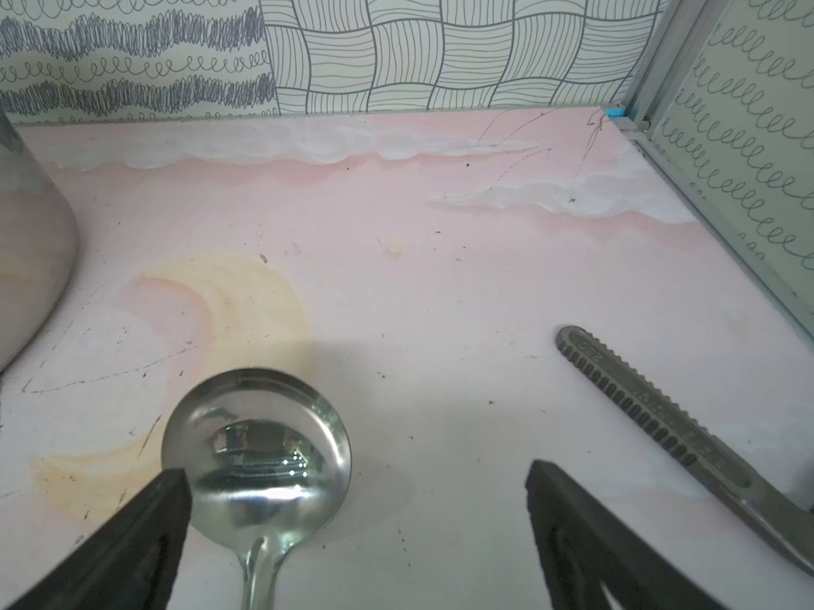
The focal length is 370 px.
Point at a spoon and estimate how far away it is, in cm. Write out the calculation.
Location: (255, 440)
Edges: (210, 378), (306, 538)
Span in the image = √((306 - 210)² + (538 - 378)²) = 187 px
Physical span ≈ 7.0 cm
Depth = focal length · physical span / span in the image = 370 · 7.0 / 187 = 13.9 cm
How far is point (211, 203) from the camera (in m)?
0.292
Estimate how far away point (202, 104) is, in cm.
40.9
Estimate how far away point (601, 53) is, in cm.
37.4
